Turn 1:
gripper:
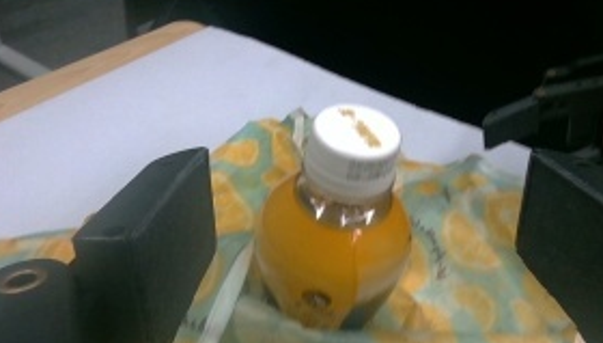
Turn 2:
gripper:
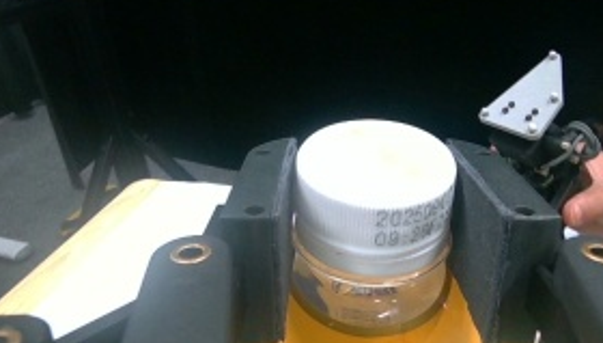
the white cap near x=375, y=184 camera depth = 9 cm.
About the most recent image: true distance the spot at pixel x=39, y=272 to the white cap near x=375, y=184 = 53 cm.
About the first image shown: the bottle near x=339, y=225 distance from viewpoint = 16 cm.
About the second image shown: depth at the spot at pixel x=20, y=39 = 234 cm.
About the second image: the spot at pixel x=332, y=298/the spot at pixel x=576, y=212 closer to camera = The spot at pixel x=332, y=298.
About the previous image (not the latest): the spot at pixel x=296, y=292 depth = 17 cm.
